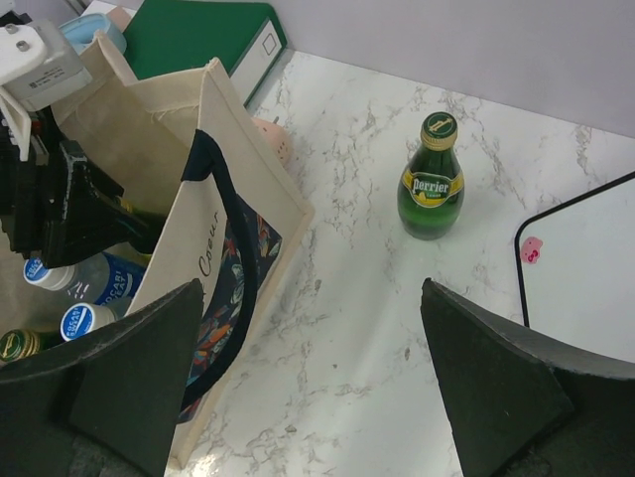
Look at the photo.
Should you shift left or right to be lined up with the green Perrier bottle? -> right
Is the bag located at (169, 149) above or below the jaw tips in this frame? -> above
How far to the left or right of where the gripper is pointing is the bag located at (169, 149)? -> 15.4 cm left
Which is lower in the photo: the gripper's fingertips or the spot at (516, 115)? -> the gripper's fingertips
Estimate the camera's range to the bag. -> 41.6 cm
